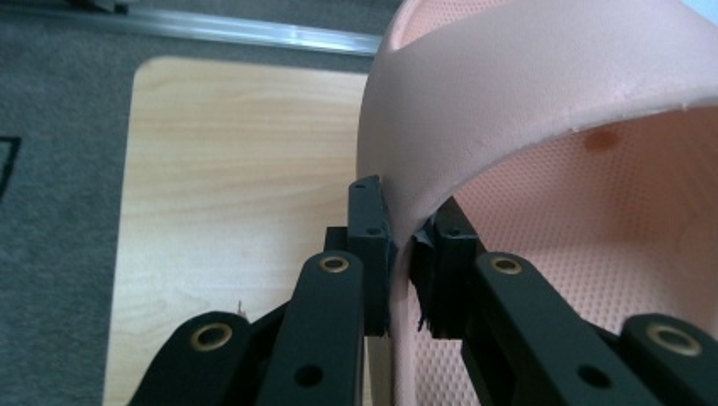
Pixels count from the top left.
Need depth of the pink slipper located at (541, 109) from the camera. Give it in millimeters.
77
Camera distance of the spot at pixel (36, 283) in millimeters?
743
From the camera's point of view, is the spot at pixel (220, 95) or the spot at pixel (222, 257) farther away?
spot at pixel (220, 95)
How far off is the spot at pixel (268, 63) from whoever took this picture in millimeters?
1102
